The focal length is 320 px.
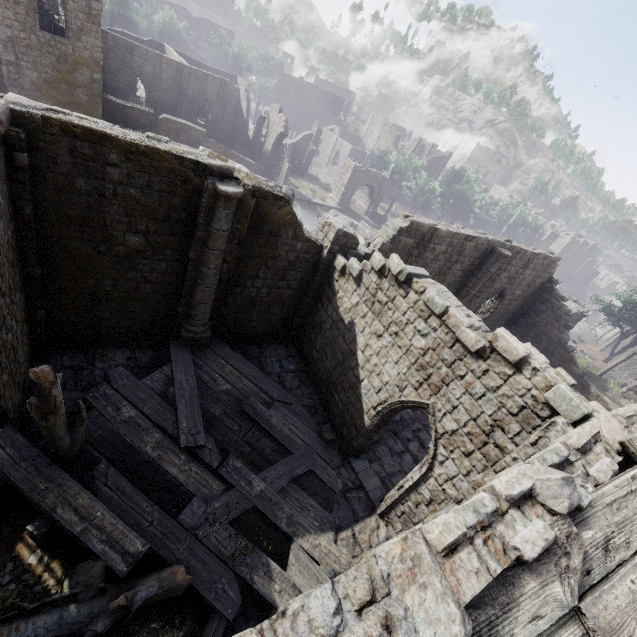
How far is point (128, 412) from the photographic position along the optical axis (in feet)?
28.5

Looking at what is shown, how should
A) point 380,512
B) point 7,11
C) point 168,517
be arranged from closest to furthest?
point 168,517
point 380,512
point 7,11

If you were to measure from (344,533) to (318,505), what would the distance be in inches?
41.7

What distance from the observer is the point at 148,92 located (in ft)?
119

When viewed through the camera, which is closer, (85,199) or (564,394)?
(564,394)

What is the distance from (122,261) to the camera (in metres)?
9.18

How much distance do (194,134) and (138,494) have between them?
117ft

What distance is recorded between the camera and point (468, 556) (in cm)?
295

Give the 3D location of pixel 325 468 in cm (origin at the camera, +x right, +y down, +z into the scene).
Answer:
(25, 498, 1059)

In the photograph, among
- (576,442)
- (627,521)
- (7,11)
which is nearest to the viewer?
(627,521)

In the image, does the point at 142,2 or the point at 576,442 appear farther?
the point at 142,2

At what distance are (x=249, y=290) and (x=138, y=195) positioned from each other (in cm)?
474

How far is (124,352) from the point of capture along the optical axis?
36.1ft

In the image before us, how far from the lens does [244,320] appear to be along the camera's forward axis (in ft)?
42.0

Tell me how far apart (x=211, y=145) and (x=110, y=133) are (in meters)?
31.8

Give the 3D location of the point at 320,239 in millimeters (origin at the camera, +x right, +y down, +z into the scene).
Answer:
(97, -3074, 12375)

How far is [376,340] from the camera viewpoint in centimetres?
1026

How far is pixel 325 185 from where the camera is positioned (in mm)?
52062

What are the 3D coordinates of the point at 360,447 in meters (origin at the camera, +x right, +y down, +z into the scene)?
(1.45, 4.43, 10.95)

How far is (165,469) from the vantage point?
8.12m

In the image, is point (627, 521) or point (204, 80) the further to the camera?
point (204, 80)

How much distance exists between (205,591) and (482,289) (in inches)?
768

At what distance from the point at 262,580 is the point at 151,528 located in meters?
2.82
